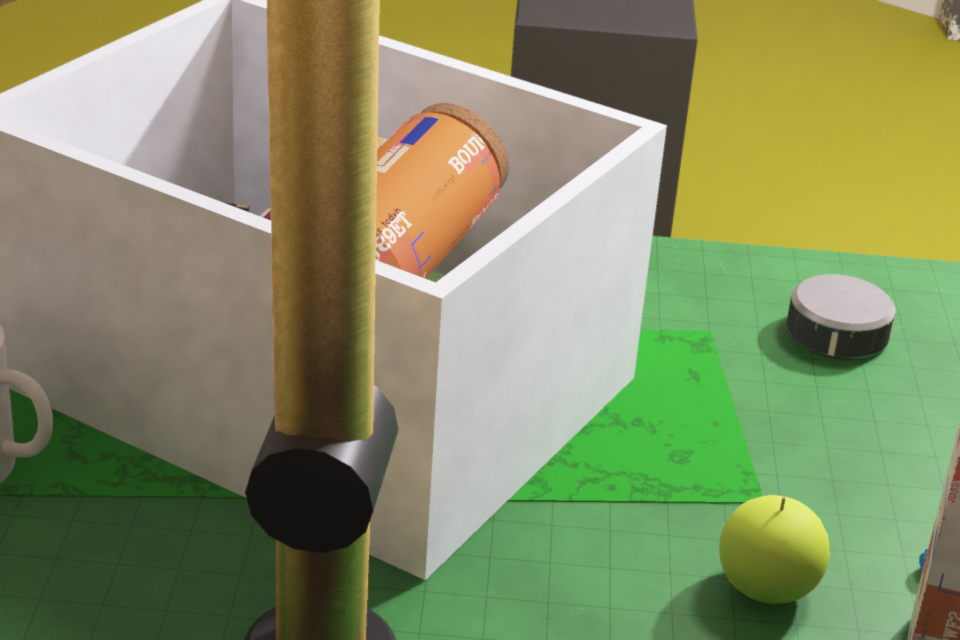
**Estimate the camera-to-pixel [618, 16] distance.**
~2881 millimeters

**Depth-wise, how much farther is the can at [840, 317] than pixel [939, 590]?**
~358 millimeters

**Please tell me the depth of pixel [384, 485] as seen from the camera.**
~1177 millimeters

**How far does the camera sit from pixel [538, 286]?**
~1197 millimeters

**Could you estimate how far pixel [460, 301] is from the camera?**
~1102 millimeters

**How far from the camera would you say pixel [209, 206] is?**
~1157 millimeters

